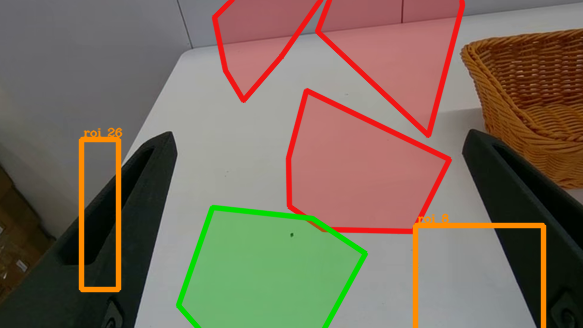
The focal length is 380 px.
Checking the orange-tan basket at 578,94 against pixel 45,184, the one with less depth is the orange-tan basket at 578,94.
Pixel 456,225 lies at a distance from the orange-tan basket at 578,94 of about 24.6 cm.
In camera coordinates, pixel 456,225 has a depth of 35.1 cm.
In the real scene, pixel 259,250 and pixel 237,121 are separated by 22.1 cm, point to point.
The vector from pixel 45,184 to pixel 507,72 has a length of 109.9 cm.
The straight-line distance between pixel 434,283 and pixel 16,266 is 118.2 cm.
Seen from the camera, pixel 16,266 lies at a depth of 107.4 cm.
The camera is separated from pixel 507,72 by 43.5 cm.
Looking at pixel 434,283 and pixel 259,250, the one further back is pixel 259,250.
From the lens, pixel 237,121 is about 52.6 cm away.
